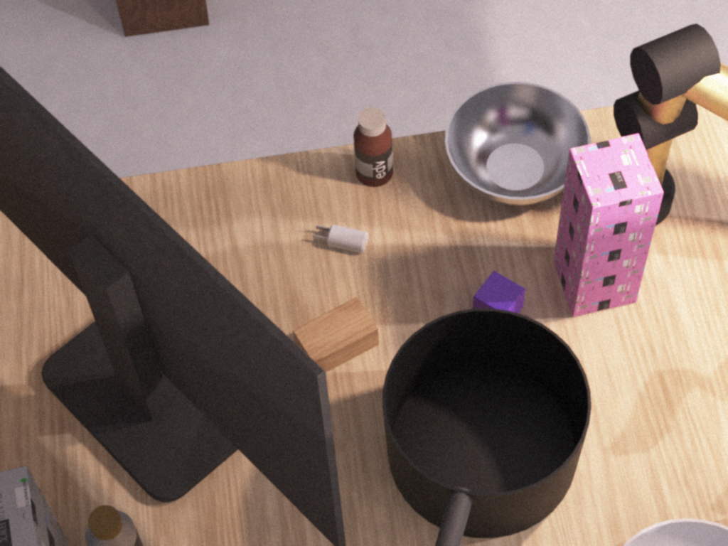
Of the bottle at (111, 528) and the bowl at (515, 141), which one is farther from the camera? the bowl
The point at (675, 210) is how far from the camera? 1.68 meters
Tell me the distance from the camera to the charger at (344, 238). 1.65 meters
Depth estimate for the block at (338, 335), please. 1.57 meters
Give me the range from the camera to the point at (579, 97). 2.85 meters
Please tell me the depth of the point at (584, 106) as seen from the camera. 2.84 meters
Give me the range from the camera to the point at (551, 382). 1.54 meters
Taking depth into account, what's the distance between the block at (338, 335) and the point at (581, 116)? 0.38 meters
